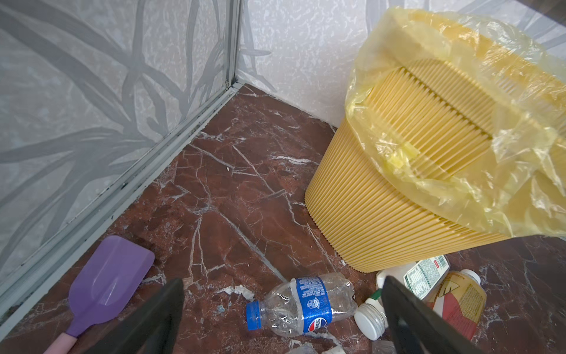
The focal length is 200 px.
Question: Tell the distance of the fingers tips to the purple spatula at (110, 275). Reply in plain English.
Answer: About 28.2 cm.

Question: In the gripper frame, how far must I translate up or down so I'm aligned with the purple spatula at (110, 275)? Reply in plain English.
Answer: It's 13.4 cm down.

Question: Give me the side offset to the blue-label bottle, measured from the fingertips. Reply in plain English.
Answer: 3.7 cm right, approximately.

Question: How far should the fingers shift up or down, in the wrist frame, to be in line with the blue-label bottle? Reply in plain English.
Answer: You need 17.7 cm down.

